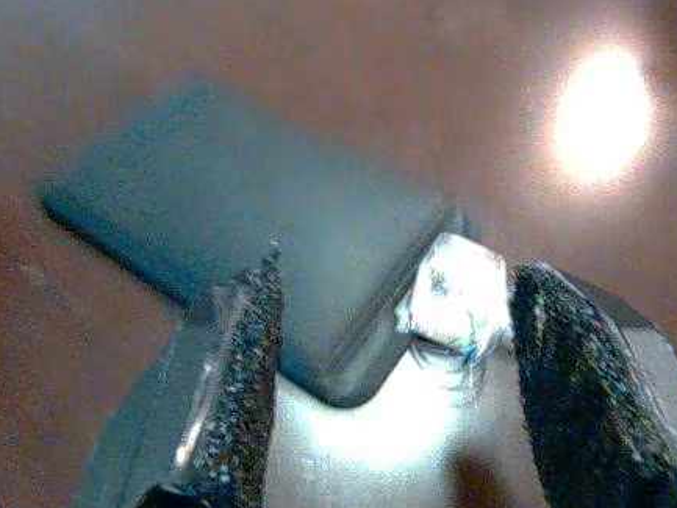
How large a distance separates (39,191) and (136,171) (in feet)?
0.081

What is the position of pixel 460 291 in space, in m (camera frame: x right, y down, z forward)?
(0.028, 0.009, 0.148)

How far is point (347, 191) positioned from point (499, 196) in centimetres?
4.1

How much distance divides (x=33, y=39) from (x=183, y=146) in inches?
2.97

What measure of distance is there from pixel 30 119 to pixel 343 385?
120 mm

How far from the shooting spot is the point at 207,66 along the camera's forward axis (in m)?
0.197

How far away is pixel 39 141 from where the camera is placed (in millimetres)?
173

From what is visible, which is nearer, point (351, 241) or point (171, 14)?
point (351, 241)

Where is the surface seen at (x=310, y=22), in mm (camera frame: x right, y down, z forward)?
(-10, -81, 216)

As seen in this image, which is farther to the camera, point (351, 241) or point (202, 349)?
point (351, 241)

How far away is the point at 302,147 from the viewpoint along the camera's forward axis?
0.175 meters

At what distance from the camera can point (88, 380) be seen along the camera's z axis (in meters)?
0.131

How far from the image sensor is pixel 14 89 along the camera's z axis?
187mm

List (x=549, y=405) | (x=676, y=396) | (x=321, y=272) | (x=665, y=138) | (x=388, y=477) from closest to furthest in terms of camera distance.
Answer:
(x=676, y=396) → (x=549, y=405) → (x=388, y=477) → (x=321, y=272) → (x=665, y=138)

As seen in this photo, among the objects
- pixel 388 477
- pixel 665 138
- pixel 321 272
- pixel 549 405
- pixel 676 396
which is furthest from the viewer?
pixel 665 138

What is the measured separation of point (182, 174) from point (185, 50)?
58 mm

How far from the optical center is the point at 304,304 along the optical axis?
0.142 m

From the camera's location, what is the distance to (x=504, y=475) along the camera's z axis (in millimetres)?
124

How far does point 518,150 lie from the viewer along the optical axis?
0.592ft

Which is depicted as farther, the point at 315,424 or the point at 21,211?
the point at 21,211

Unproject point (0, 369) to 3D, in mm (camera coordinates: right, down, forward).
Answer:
(-69, 24, 132)

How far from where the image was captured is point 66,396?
0.129 meters

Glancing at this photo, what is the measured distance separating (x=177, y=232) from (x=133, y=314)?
0.023 metres
